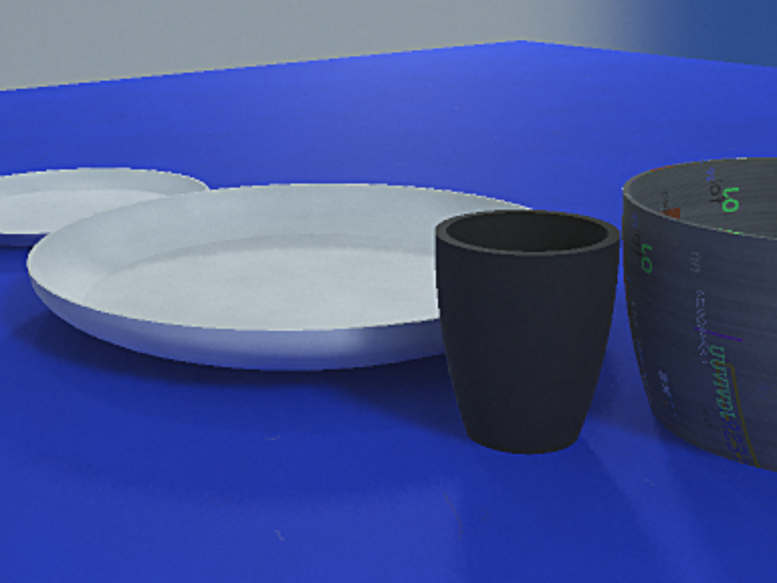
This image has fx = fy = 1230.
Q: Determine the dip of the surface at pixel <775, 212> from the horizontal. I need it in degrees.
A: 86
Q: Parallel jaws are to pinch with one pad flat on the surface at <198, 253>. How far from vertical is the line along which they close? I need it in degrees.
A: 1
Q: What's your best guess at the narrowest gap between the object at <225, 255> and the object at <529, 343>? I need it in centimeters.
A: 1.2
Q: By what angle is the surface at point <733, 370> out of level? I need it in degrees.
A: 80
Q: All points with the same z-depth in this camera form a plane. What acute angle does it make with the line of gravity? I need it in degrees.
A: 17
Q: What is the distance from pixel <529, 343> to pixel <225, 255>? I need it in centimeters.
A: 21.0
